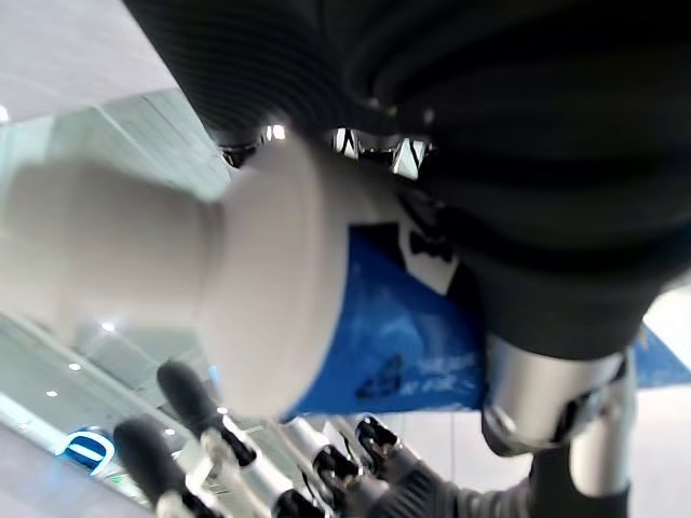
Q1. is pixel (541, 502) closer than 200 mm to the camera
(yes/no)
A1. Yes.

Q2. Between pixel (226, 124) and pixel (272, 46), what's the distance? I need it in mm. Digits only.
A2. 30

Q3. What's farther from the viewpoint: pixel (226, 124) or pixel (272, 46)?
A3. pixel (226, 124)

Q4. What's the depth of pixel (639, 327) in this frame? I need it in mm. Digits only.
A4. 74

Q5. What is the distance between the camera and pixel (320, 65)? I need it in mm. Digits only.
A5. 66

